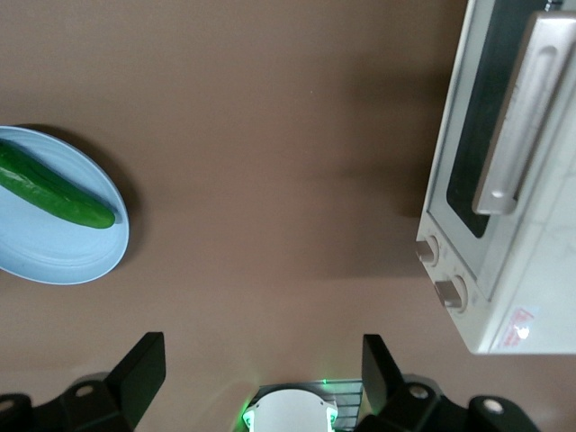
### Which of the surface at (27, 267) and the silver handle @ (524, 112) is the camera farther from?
surface at (27, 267)

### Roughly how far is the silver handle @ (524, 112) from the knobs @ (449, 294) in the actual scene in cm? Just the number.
19.0

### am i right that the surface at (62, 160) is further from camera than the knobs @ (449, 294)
yes

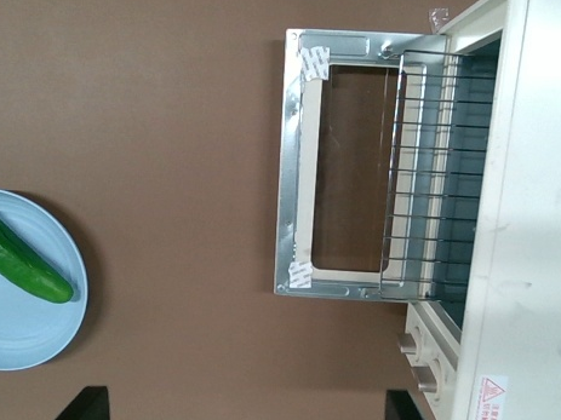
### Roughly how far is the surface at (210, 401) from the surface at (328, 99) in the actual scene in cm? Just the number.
40.7

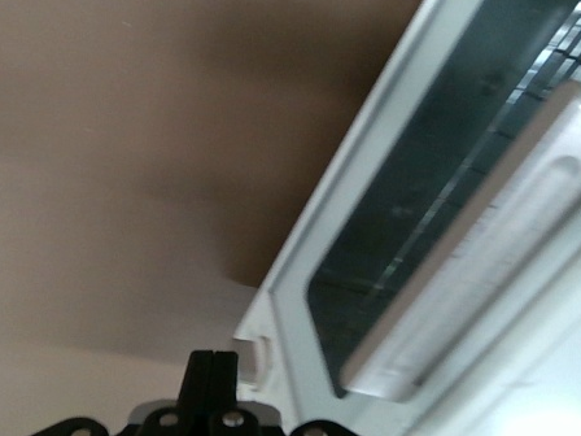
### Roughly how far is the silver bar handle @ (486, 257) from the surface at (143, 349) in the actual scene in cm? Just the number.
34.5

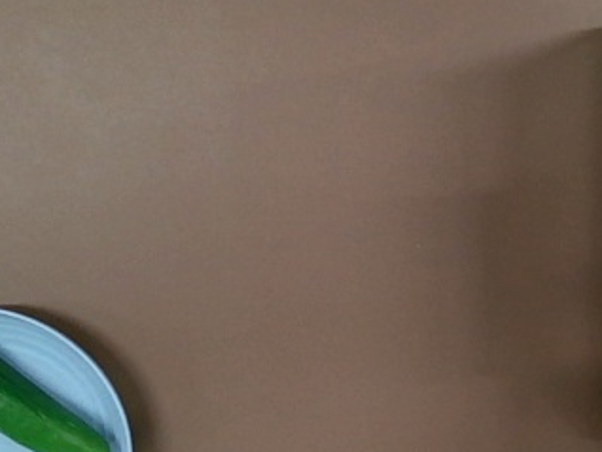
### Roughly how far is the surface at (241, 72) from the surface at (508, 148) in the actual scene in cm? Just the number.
20.6

